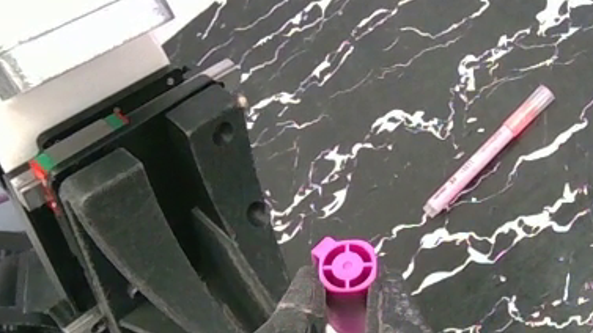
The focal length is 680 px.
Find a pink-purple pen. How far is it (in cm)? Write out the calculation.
Location: (488, 150)
Endpoints: (426, 218), (549, 90)
Size in the image = √((549 - 426)² + (218 - 90)²) = 178 px
True size ≈ 12.3 cm
Distance = focal length · true size / size in the image = 680 · 12.3 / 178 = 47.0 cm
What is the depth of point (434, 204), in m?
0.475
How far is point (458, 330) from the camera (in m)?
0.442
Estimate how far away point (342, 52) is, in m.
0.573
